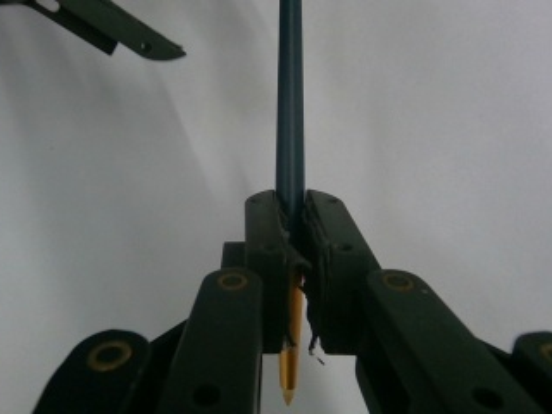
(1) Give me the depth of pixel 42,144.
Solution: about 17.1 cm
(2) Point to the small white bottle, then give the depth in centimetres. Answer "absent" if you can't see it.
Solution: absent
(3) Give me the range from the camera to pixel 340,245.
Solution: about 8.0 cm
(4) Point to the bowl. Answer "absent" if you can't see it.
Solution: absent
